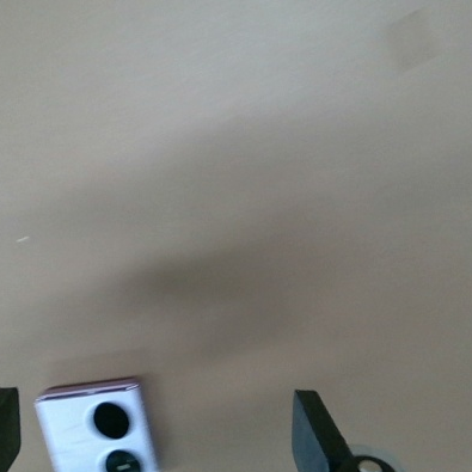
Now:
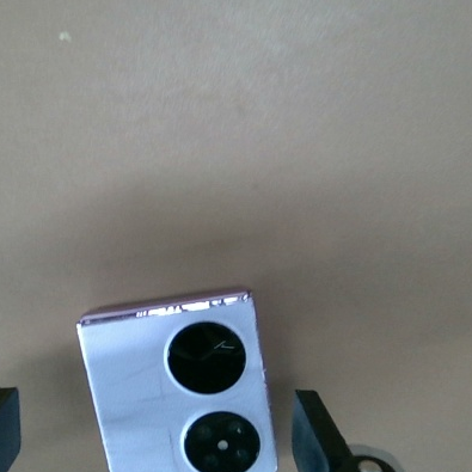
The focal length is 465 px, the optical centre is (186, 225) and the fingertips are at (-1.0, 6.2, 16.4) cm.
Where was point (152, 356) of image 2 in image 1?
[79, 419]
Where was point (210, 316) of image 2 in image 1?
[112, 398]
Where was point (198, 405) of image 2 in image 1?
[108, 445]
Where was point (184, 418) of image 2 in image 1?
[99, 453]
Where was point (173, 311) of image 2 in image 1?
[91, 395]
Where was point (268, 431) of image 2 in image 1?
[149, 459]
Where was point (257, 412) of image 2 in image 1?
[142, 449]
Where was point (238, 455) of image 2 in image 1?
out of view
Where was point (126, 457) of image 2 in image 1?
out of view
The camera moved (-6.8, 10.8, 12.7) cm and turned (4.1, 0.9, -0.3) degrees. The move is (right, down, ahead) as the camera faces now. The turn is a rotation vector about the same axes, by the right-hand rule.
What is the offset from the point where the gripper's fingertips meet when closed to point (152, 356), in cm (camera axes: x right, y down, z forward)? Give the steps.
Match in image 1: (79, 419)
Lens distortion: small
With the camera's turn undone = (79, 419) rotated by (-4.1, -0.9, 0.3) degrees = (66, 460)
Parallax in y = 460 − 356 = 104 px
Pixels from centre = 460 − 225 = 235 px
Depth = (focal length × move down − pixels from centre × move ahead) ÷ parallax = (465 × 10.8 − 235 × 12.7) ÷ 104 = (5022 − 2984.5) ÷ 104 = 2037.5 ÷ 104 = 19.6 cm
Right of the camera = (x − centre x) × depth ÷ focal length = (152 − 186) × 19.6 ÷ 465 = -1.4 cm
Down from the camera = (y − centre y) × depth ÷ focal length = (356 − 225) × 19.6 ÷ 465 = 5.5 cm
Offset = (right, down, depth) − fingertips = (-1.4, 5.5, 19.6) − (-1.0, 6.2, 16.4) = (-0.4, -0.7, 3.2) cm
Between the fingers? no
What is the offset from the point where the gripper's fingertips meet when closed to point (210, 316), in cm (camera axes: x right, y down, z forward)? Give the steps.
Match in image 1: (112, 398)
Lens distortion: small
With the camera's turn undone = (112, 398) rotated by (-4.1, -0.9, 0.3) degrees = (101, 437)
Parallax in y = 437 − 316 = 121 px
Pixels from centre = 437 − 225 = 212 px
Depth = (focal length × move down − pixels from centre × move ahead) ÷ parallax = (465 × 10.8 − 212 × 12.7) ÷ 121 = (5022 − 2692.4) ÷ 121 = 2329.6 ÷ 121 = 19.3 cm
Right of the camera = (x − centre x) × depth ÷ focal length = (210 − 186) × 19.3 ÷ 465 = 1.0 cm
Down from the camera = (y − centre y) × depth ÷ focal length = (316 − 225) × 19.3 ÷ 465 = 3.8 cm
Offset = (right, down, depth) − fingertips = (1.0, 3.8, 19.3) − (-1.0, 6.2, 16.4) = (2.0, -2.4, 2.9) cm
Between the fingers? no
